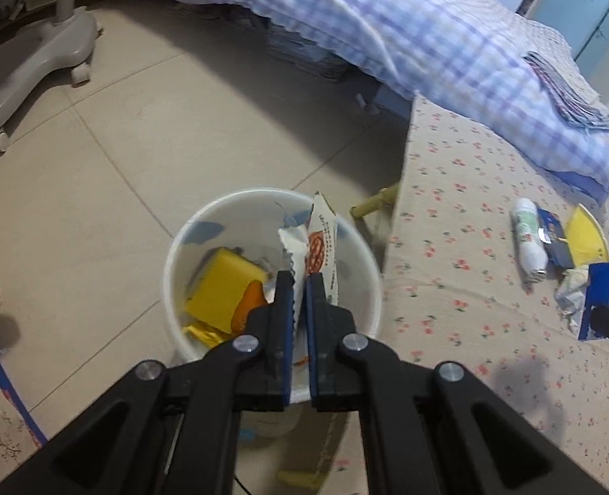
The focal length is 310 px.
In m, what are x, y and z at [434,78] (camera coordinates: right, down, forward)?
(0.238, -0.297, 0.471)

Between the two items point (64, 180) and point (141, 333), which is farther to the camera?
point (64, 180)

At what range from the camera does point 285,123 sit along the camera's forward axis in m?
0.750

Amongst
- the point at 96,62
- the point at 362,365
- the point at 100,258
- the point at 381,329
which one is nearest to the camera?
the point at 362,365

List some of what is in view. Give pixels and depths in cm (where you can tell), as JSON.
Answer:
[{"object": "white bin", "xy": [190, 240], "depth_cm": 24.8}, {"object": "carton", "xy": [602, 301]}, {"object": "grey wheeled chair", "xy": [33, 52]}, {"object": "white snack wrapper", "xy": [320, 240], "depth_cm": 14.2}, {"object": "yellow sponge", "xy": [223, 290], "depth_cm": 32.2}, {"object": "checked quilt", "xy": [363, 1], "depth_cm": 45.7}]

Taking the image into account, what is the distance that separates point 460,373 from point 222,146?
693 millimetres

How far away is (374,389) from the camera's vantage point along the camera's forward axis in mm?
61

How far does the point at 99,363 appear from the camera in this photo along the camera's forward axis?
1.371ft

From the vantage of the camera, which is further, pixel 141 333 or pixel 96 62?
pixel 96 62

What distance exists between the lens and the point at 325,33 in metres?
0.532

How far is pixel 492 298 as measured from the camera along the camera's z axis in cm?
28.1

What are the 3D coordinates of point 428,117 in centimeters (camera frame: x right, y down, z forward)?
(18.4, -18.4, 40.3)

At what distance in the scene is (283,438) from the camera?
0.459m

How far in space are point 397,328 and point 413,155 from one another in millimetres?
215

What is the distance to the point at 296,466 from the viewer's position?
1.450 feet

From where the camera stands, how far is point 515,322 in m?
0.275

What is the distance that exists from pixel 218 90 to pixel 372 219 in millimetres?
529

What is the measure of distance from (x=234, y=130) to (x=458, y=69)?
516 mm
